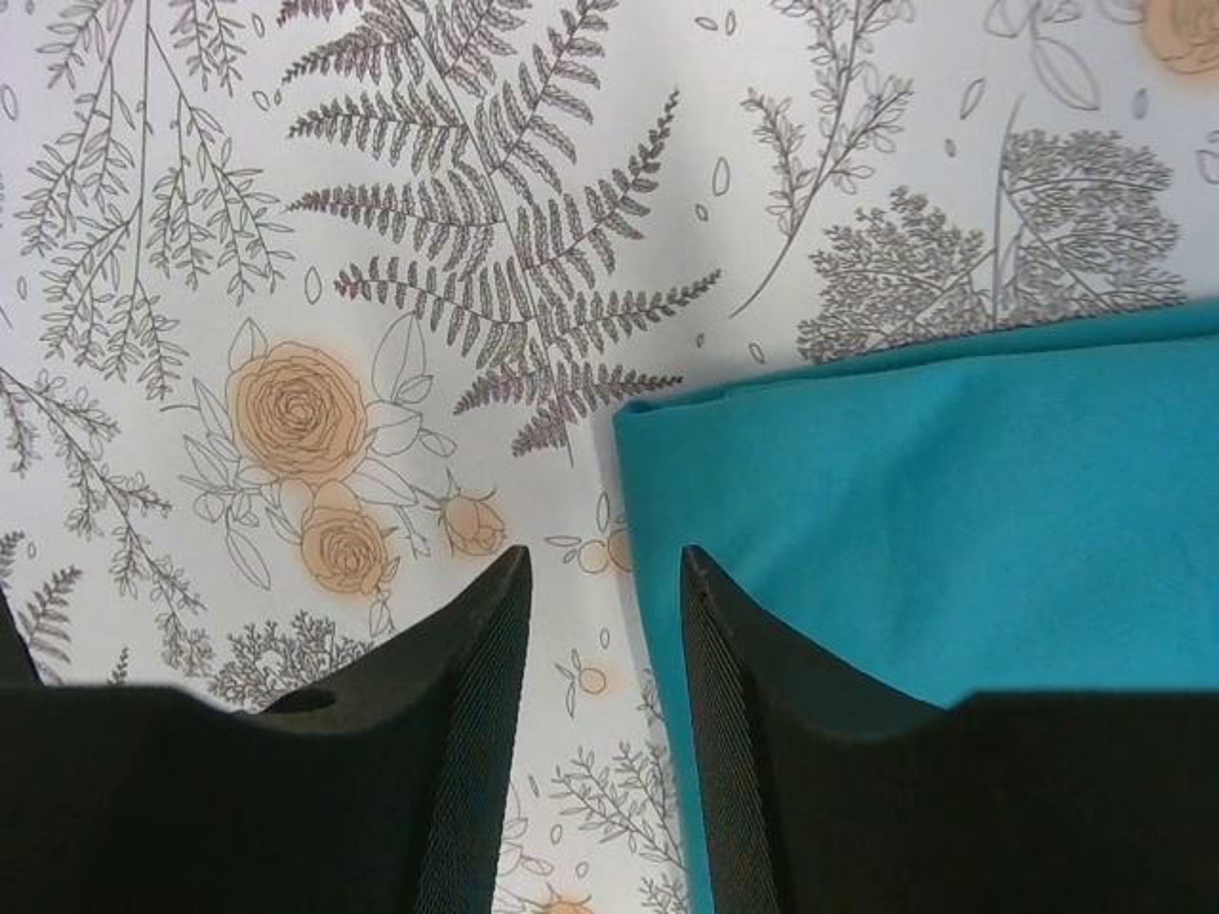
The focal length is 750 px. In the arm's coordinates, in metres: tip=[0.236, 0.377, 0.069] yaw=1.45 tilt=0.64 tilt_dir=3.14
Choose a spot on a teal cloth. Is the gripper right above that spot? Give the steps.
Teal cloth: at (976, 513)
Where the gripper would land: (619, 502)
Gap right in the image ≈ 0.084 m
Gap up in the image ≈ 0.002 m
Image right, in the arm's axes = (cos(yaw), sin(yaw)) = (cos(1.45), sin(1.45)) = (0.121, 0.993)
Image up, in the arm's axes = (-sin(yaw), cos(yaw)) = (-0.993, 0.121)
Move = gap right · image right + gap up · image up = 0.084 · (0.121, 0.993) + 0.002 · (-0.993, 0.121) = (0.008, 0.084) m
Target = tip + move = (0.236, 0.377) + (0.008, 0.084) = (0.244, 0.461) m
Length of the move = √(0.008² + 0.084²) = 0.084 m
Lined up (within 0.02 m)? 0.084 ≥ 0.02, so no
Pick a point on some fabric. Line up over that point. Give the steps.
Fabric: at (286, 286)
Where the gripper would land: (619, 502)
Gap right in the image ≈ -0.090 m
Gap up in the image ≈ 0.054 m
Image right, in the arm's axes = (cos(yaw), sin(yaw)) = (cos(1.45), sin(1.45)) = (0.121, 0.993)
Image up, in the arm's axes = (-sin(yaw), cos(yaw)) = (-0.993, 0.121)
Move = gap right · image right + gap up · image up = -0.090 · (0.121, 0.993) + 0.054 · (-0.993, 0.121) = (-0.065, -0.083) m
Target = tip + move = (0.236, 0.377) + (-0.065, -0.083) = (0.171, 0.294) m
Length of the move = √((-0.065)² + (-0.083)²) = 0.105 m
Lined up before the move (within 0.02 m)? 0.105 ≥ 0.02, so no
